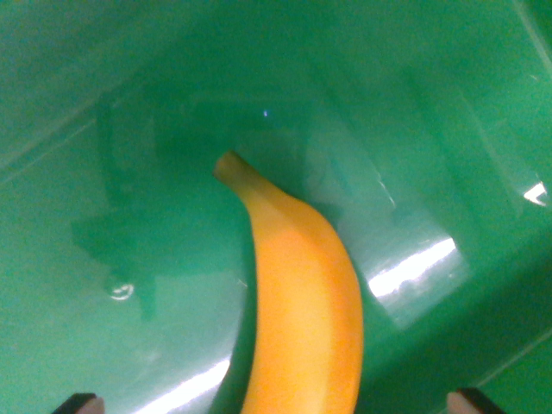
Depth reading at the point at (x=73, y=296)?
183 millimeters

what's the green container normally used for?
holding or storing items

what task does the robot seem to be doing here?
picking an item from a bin

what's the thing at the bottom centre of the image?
It's a yellow-orange banana, possibly a fake one.

Please tell me the depth of the point at (x=225, y=326) as seen from the camera.
194 millimeters

Can you measure the banana at (x=302, y=302) to the point at (x=295, y=98)?
71 millimeters

